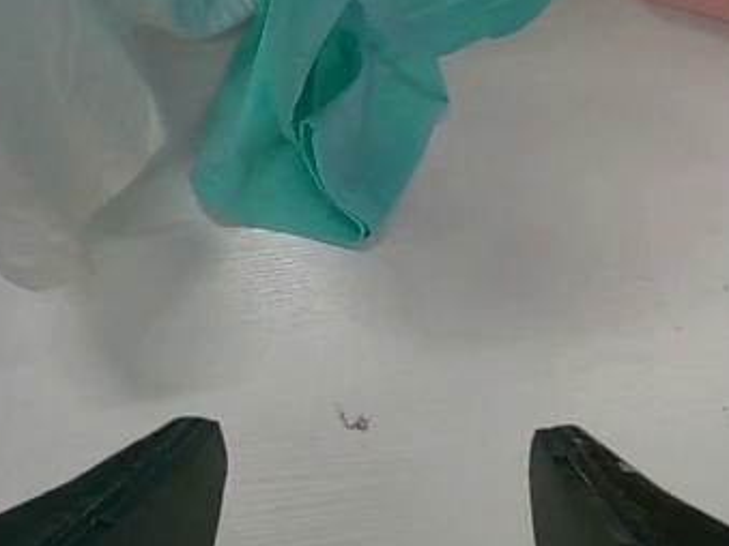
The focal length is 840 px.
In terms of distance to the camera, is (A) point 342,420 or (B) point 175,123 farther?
(B) point 175,123

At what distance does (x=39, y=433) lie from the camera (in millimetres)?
470

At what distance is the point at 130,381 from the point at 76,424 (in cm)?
3.8

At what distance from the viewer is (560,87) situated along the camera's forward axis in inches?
20.54

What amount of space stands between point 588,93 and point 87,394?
0.347 metres

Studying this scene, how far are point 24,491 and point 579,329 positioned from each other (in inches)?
12.82

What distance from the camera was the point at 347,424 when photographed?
47.2 centimetres

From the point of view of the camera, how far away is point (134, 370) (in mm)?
478

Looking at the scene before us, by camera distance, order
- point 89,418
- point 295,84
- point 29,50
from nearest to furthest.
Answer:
point 29,50, point 295,84, point 89,418

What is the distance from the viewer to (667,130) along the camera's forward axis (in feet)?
1.692

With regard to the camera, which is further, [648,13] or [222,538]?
[648,13]

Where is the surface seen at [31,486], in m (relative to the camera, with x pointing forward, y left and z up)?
(0.463, 0.184, -0.118)

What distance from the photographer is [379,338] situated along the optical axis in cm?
48.4

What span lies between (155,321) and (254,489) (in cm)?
11.1

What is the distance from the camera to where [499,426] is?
0.472m

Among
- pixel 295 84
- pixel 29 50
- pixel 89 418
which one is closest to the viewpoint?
pixel 29 50

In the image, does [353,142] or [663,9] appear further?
[663,9]

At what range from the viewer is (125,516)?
0.327 ft

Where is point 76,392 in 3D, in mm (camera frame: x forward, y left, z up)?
(475, 161, -67)

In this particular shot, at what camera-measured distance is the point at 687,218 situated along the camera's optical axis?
50.3 centimetres

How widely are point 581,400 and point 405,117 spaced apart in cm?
19.6

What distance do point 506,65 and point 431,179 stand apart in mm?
88

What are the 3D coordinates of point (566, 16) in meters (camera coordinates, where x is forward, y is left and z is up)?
(0.533, -0.127, 0.160)
